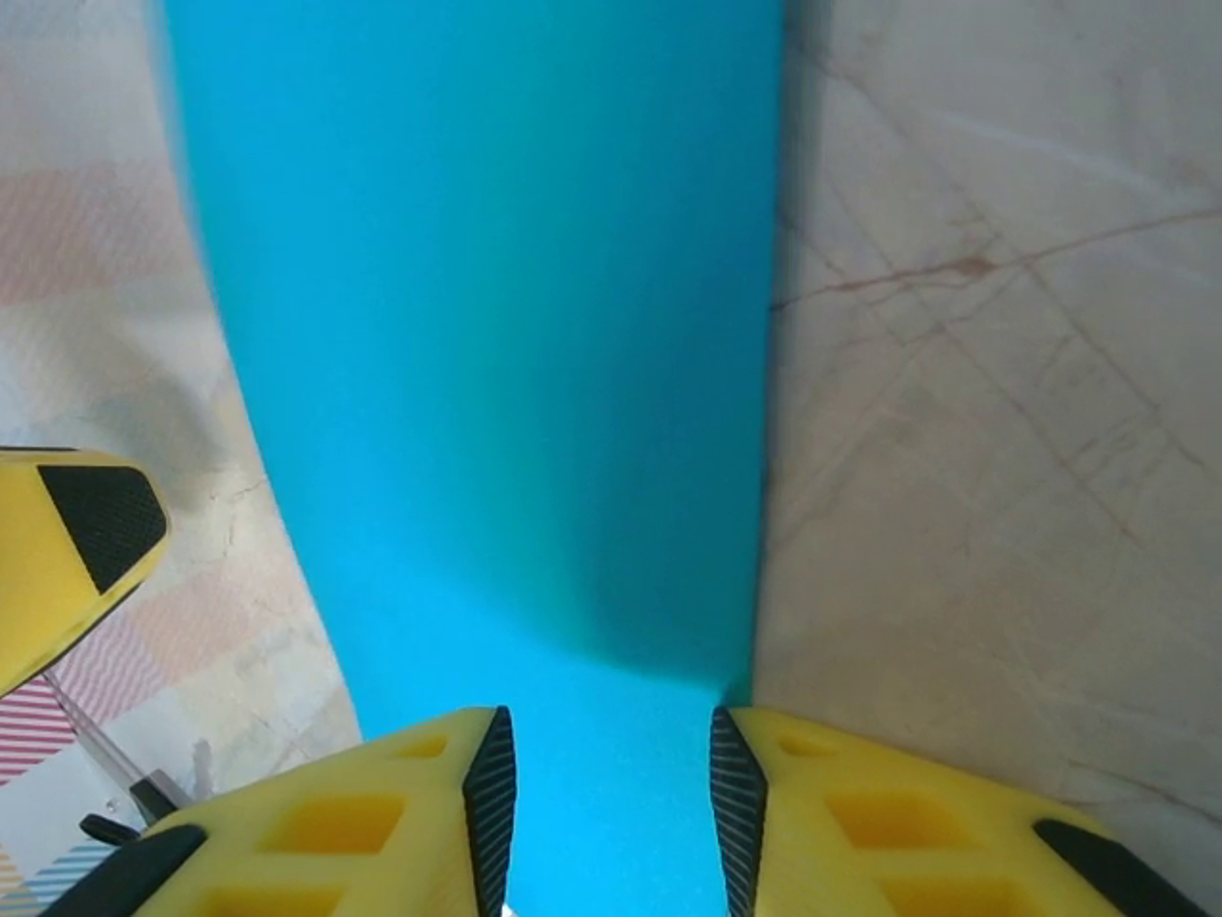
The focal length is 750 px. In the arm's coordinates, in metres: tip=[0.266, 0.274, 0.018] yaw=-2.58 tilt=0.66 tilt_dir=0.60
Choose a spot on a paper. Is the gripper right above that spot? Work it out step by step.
Paper: at (497, 323)
Going straight down, the gripper lands at: (654, 702)
Error right in the picture ≈ -0.023 m
Error up in the picture ≈ 0.049 m
Picture right, in the arm's axes = (cos(yaw), sin(yaw)) = (cos(-2.58), sin(-2.58)) = (-0.846, -0.533)
Picture up, in the arm's axes = (-sin(yaw), cos(yaw)) = (0.533, -0.846)
Move = error right × picture right + error up × picture up = -0.023 × (-0.846, -0.533) + 0.049 × (0.533, -0.846) = (0.046, -0.029) m
Target = tip + move = (0.266, 0.274) + (0.046, -0.029) = (0.312, 0.245) m
Distance to move = √(0.046² + (-0.029)²) = 0.054 m
Lined up (within 0.02 m)? 0.054 ≥ 0.02, so no
